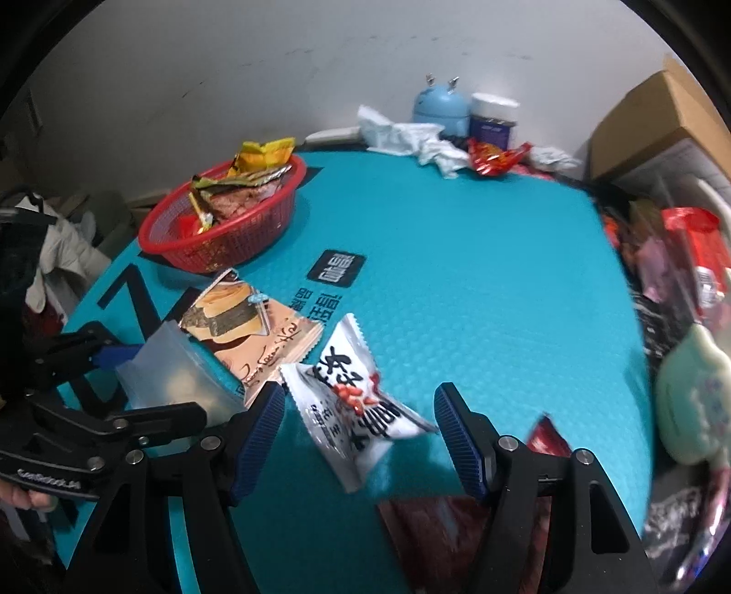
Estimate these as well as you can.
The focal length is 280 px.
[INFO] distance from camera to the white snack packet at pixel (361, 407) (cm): 11.6
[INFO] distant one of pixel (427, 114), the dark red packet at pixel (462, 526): pixel (427, 114)
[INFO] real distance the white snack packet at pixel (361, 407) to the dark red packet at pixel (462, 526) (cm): 7.9
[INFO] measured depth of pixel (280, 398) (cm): 11.0
